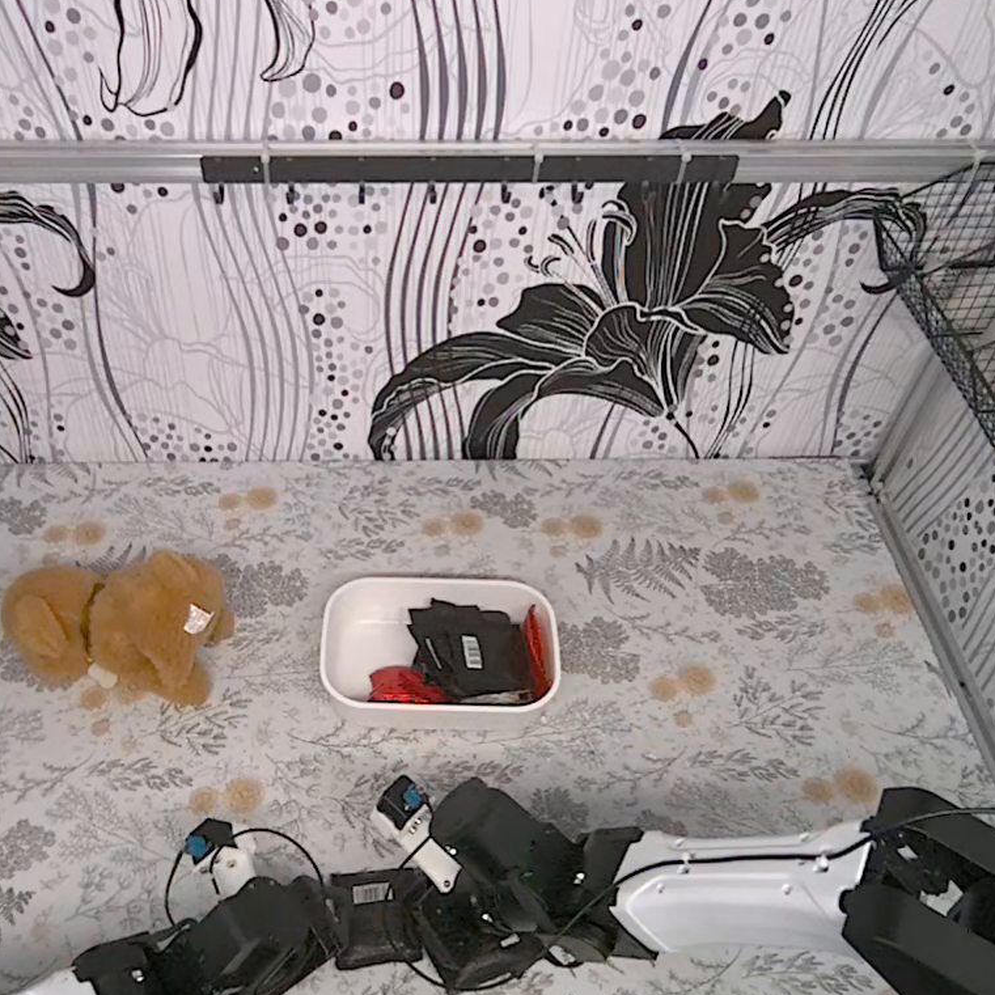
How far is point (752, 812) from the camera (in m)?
0.94
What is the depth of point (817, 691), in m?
1.03
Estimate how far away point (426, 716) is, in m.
0.98
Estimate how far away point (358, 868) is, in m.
0.91
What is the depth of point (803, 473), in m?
1.24
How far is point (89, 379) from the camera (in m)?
1.17
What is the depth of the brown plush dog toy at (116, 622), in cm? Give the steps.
Opposite edges: (103, 683), (129, 561)
Real size ~ 13.3 cm
Apparent size = sqrt((129 - 103)**2 + (683 - 561)**2) = 125 px
Focal length ~ 960 px
Distance from the camera = focal length * real size / apparent size = 960 * 13.3 / 125 = 102.1 cm
